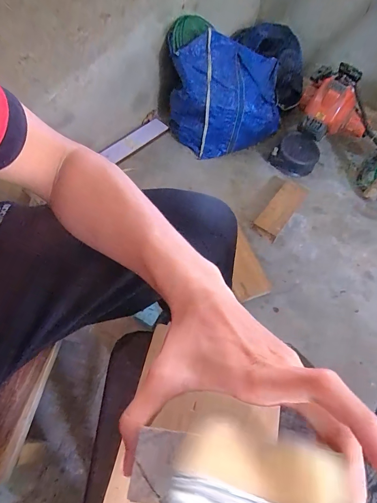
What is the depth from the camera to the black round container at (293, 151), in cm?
112.8
